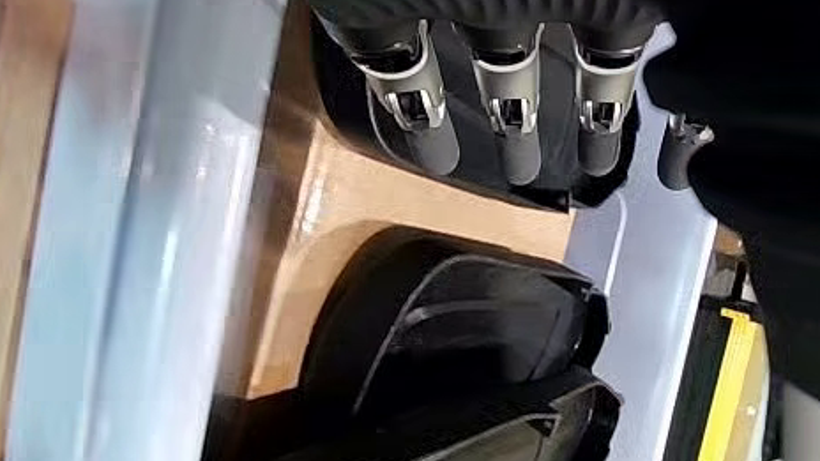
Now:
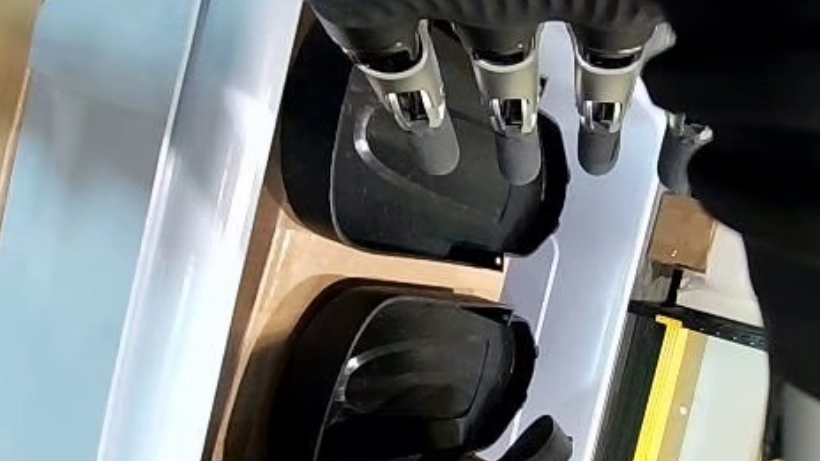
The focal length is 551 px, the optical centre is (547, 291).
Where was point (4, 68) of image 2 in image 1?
[49, 11]
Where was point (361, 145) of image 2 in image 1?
hidden
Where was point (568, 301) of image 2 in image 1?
[639, 268]
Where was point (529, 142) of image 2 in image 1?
on the gripper
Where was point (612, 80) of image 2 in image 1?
on the gripper
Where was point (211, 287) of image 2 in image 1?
[222, 173]
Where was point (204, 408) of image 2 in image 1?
[217, 331]
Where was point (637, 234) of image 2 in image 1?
hidden
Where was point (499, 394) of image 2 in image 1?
[564, 368]
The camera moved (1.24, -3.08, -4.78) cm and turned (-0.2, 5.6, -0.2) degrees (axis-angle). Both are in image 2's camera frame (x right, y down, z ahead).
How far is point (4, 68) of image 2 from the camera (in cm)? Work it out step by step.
Same point in image 1: (49, 11)
Lens distortion: small
Corrected for the turn = (49, 11) rotated by (0.2, -5.6, 0.2) degrees = (-59, -22)
Disparity in y = -22 − 68 = -90 px
Pixels from centre = -22 − 291 = -313 px
Depth = (focal length × move down − pixels from centre × move ahead) ÷ disparity = (551 × (-3.08) − (-313) × (-4.78)) ÷ (-90) = (-1697.08 − 1496.14) ÷ (-90) = -3193.22 ÷ (-90) = 35.5 cm
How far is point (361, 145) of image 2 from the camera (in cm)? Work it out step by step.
Same point in image 1: hidden, so can't triangulate
Depth by eye ≈ 30.7 cm
